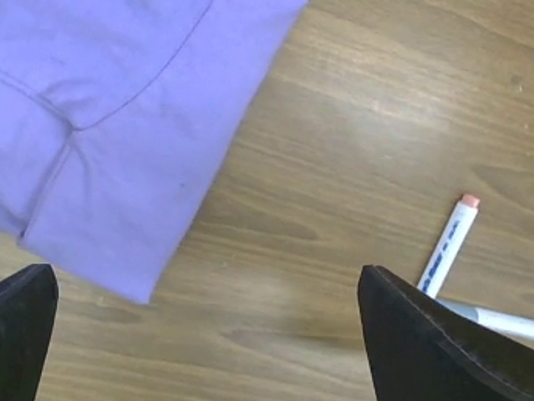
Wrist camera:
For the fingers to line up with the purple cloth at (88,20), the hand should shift 6.1 centimeters left.
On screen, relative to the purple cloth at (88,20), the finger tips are lower.
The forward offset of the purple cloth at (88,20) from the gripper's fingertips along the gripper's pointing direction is 16.7 centimeters.
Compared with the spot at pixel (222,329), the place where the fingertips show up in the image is higher.
